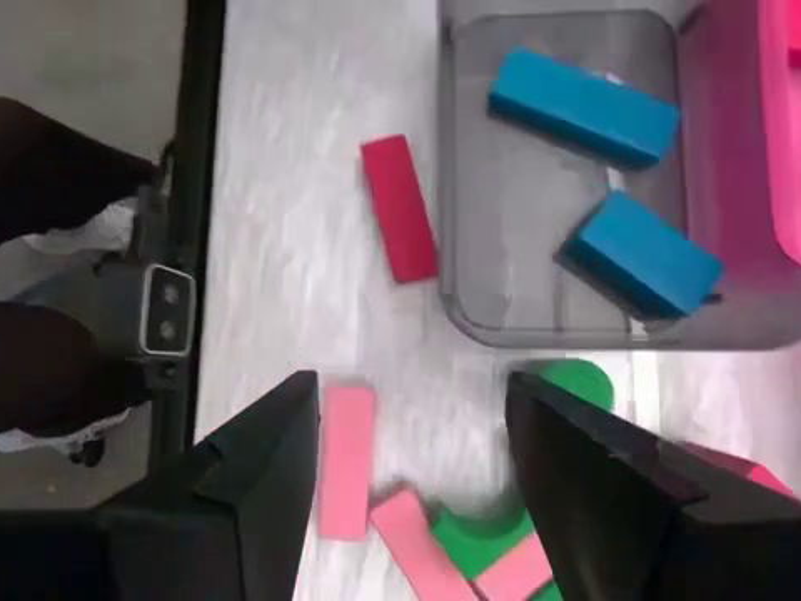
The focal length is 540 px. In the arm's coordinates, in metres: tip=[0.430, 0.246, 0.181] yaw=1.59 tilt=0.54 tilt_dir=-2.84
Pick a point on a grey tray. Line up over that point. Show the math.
Grey tray: pixel (458, 309)
Where the gripper would land: (444, 387)
Error right in the picture ≈ 0.009 m
Error up in the picture ≈ 0.040 m
Picture right, in the arm's axes = (cos(yaw), sin(yaw)) = (cos(1.59), sin(1.59)) = (-0.019, 1.000)
Picture up, in the arm's axes = (-sin(yaw), cos(yaw)) = (-1.000, -0.019)
Move = error right × picture right + error up × picture up = 0.009 × (-0.019, 1.000) + 0.040 × (-1.000, -0.019) = (-0.040, 0.008) m
Goal = tip + move = (0.430, 0.246) + (-0.040, 0.008) = (0.390, 0.254) m
Distance to move = √((-0.040)² + 0.008²) = 0.041 m
Lined up before moving (within 0.02 m)? 0.041 ≥ 0.02, so no
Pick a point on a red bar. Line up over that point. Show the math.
Red bar: pixel (399, 211)
Where the gripper would land: (444, 387)
Error right in the picture ≈ -0.020 m
Error up in the picture ≈ 0.091 m
Picture right, in the arm's axes = (cos(yaw), sin(yaw)) = (cos(1.59), sin(1.59)) = (-0.019, 1.000)
Picture up, in the arm's axes = (-sin(yaw), cos(yaw)) = (-1.000, -0.019)
Move = error right × picture right + error up × picture up = -0.020 × (-0.019, 1.000) + 0.091 × (-1.000, -0.019) = (-0.091, -0.022) m
Goal = tip + move = (0.430, 0.246) + (-0.091, -0.022) = (0.339, 0.224) m
Distance to move = √((-0.091)² + (-0.022)²) = 0.094 m
Lined up before moving (within 0.02 m)? 0.094 ≥ 0.02, so no
